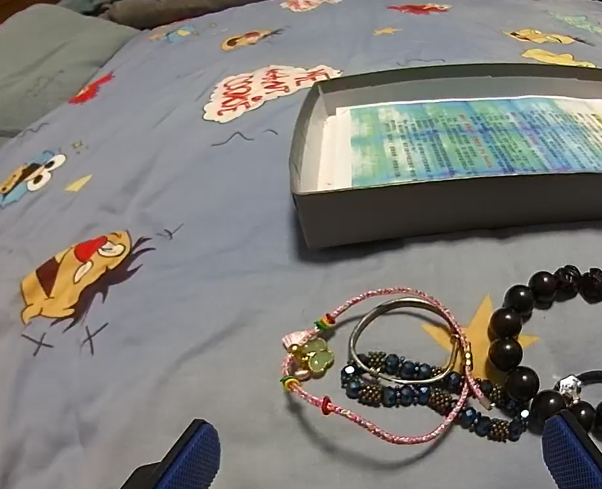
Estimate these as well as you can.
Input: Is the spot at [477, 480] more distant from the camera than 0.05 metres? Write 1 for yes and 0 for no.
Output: 1
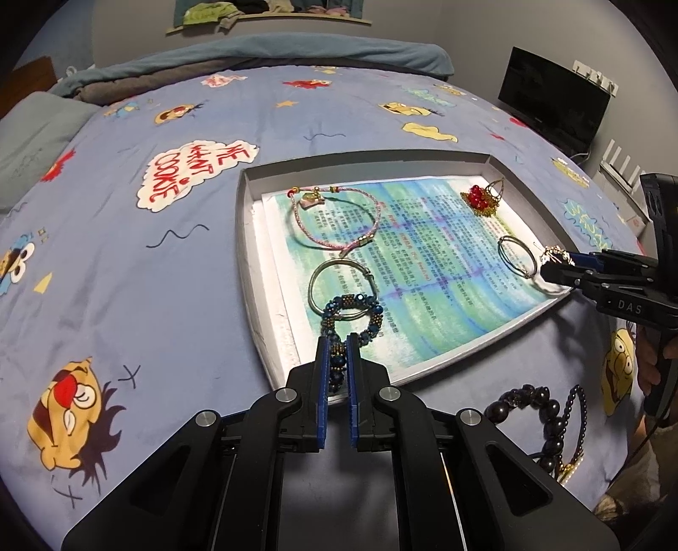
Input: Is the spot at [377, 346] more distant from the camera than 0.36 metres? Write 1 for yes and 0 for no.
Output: 0
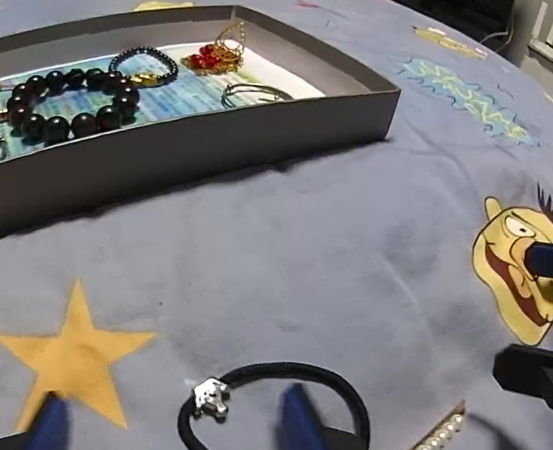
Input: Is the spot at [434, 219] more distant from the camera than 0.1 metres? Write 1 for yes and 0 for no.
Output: 1
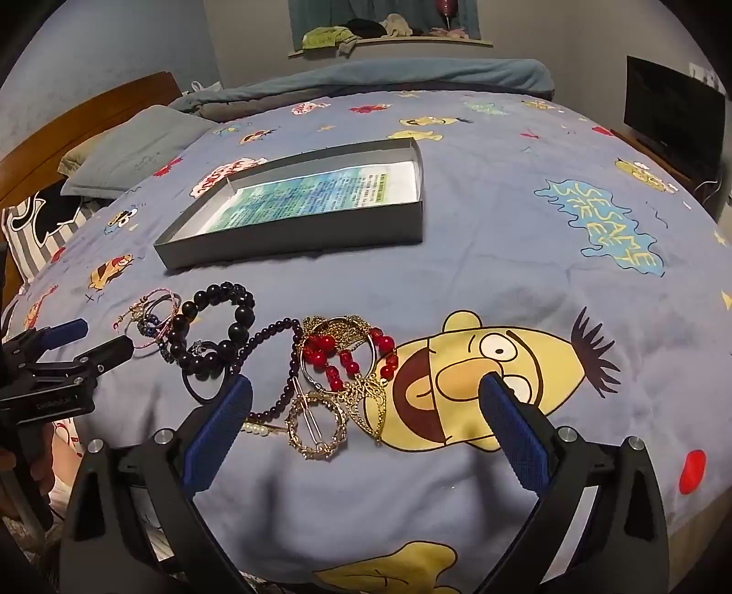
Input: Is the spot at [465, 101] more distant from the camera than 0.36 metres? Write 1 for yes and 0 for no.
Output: 1
